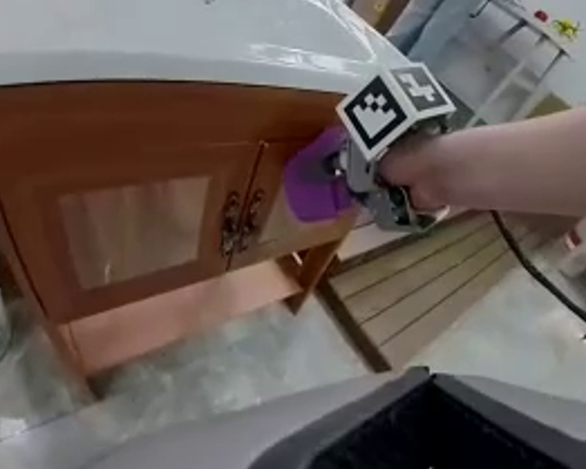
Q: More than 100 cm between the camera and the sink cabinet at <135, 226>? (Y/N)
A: N.
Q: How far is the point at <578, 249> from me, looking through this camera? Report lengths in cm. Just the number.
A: 158.8
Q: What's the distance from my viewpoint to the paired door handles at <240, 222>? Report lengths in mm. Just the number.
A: 529
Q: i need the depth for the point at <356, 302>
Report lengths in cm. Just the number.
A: 105.0
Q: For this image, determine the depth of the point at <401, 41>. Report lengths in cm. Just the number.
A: 167.7
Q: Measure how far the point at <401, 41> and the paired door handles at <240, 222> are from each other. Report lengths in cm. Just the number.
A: 170.3
